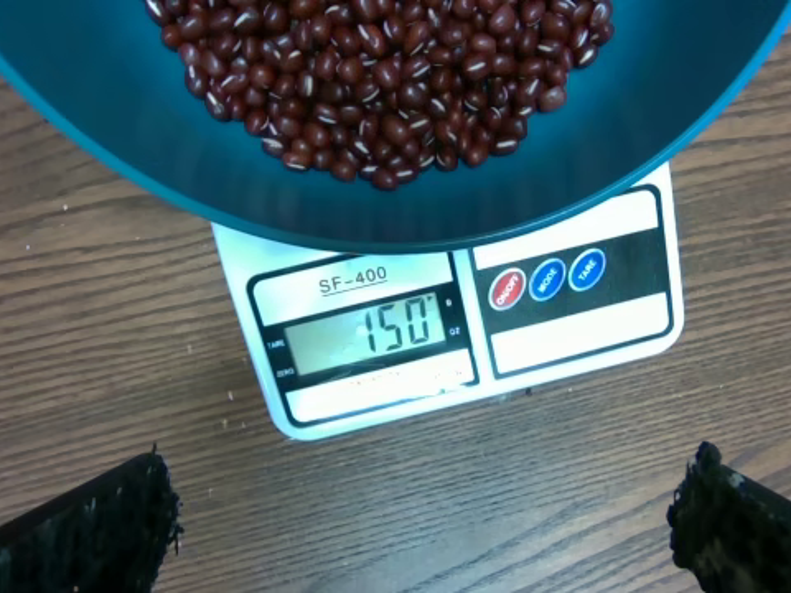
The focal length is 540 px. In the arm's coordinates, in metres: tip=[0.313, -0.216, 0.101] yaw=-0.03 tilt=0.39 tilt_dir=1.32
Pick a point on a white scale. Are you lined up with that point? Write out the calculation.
White scale: pixel (393, 336)
Spot straight below the gripper: (411, 373)
Offset right in the image: about -0.006 m
Offset up in the image: about 0.014 m
Image right, in the arm's axes = (cos(yaw), sin(yaw)) = (cos(-0.03), sin(-0.03)) = (1.000, -0.030)
Image up, in the arm's axes = (-sin(yaw), cos(yaw)) = (0.030, 1.000)
Move = offset right * image right + offset up * image up = -0.006 * (1.000, -0.030) + 0.014 * (0.030, 1.000) = (-0.006, 0.014) m
Target = tip + move = (0.313, -0.216) + (-0.006, 0.014) = (0.307, -0.202) m
Length of the move = sqrt((-0.006)^2 + 0.014^2) = 0.015 m
Lined up (within 0.02 m)? 0.015 < 0.02, so yes
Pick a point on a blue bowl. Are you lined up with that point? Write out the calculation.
Blue bowl: pixel (78, 50)
Spot straight below the gripper: (411, 373)
Offset right in the image: about -0.072 m
Offset up in the image: about 0.083 m
Image right, in the arm's axes = (cos(yaw), sin(yaw)) = (cos(-0.03), sin(-0.03)) = (1.000, -0.030)
Image up, in the arm's axes = (-sin(yaw), cos(yaw)) = (0.030, 1.000)
Move = offset right * image right + offset up * image up = -0.072 * (1.000, -0.030) + 0.083 * (0.030, 1.000) = (-0.070, 0.085) m
Target = tip + move = (0.313, -0.216) + (-0.070, 0.085) = (0.243, -0.131) m
Length of the move = sqrt((-0.070)^2 + 0.085^2) = 0.110 m
Lined up (within 0.02 m)? 0.110 >= 0.02, so no
